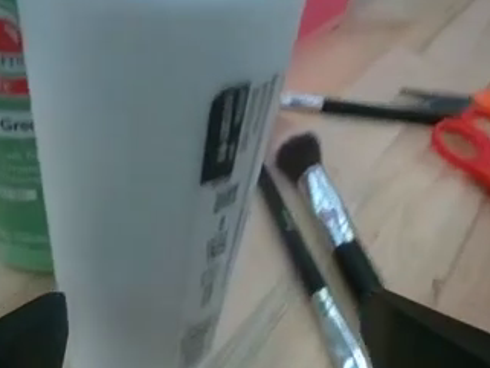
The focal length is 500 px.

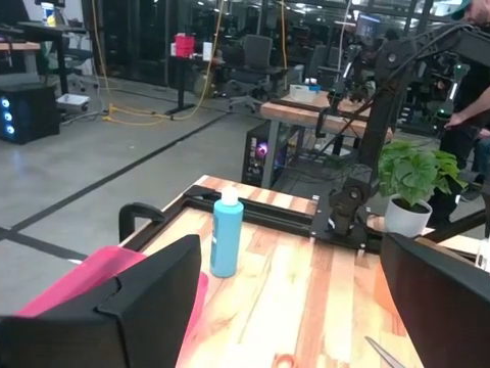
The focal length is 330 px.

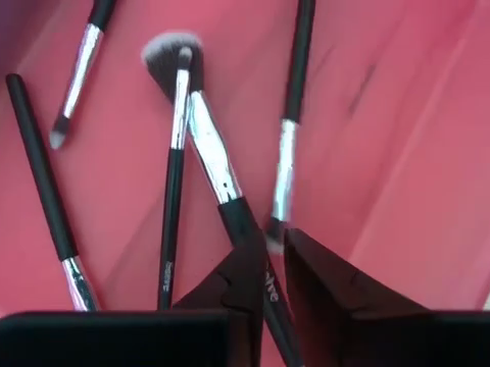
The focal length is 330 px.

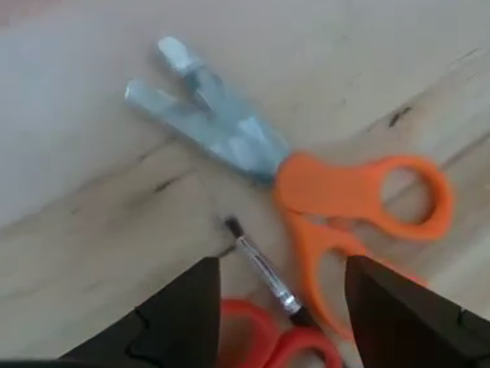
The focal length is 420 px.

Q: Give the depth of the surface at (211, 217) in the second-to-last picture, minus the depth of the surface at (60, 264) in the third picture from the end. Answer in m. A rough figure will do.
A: -1.66 meters.
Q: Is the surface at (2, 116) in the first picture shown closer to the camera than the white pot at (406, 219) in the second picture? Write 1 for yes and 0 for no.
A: 1
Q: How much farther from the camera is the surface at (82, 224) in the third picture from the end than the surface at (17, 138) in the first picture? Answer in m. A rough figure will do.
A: 2.00 meters.
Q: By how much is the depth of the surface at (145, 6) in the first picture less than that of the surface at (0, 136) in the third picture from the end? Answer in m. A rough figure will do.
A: 3.21 meters.
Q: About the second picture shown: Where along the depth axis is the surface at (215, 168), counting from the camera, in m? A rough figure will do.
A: 3.15 meters.
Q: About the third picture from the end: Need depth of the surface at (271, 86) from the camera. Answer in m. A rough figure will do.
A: 4.44 meters.
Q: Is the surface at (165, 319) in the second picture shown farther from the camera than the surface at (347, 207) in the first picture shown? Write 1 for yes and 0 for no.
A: 0
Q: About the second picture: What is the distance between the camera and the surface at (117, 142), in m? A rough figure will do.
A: 3.50 meters.
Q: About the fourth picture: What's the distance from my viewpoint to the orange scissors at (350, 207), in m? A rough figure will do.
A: 0.13 meters.
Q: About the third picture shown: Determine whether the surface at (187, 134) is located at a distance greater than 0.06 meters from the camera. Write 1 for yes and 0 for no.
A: 1
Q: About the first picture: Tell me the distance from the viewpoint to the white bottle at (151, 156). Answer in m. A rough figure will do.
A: 0.08 meters.
